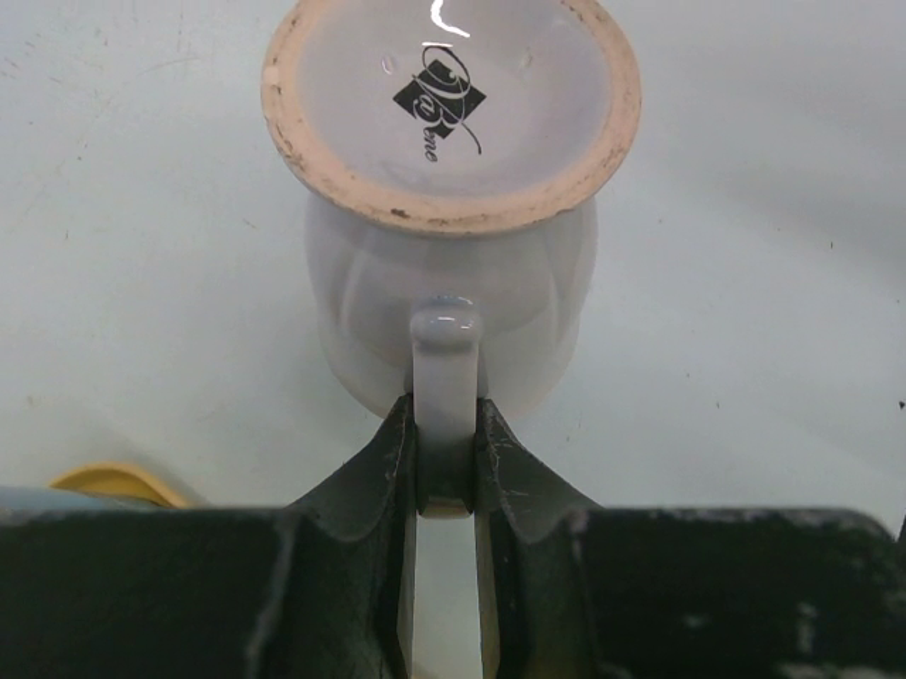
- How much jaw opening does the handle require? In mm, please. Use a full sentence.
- Width-wise, the handle comes in at 13 mm.
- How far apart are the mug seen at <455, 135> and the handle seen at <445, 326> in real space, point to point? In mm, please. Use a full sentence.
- The segment joining the mug seen at <455, 135> and the handle seen at <445, 326> has a length of 36 mm.
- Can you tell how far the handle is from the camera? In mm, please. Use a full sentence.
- The z-distance from the camera to the handle is 111 mm.
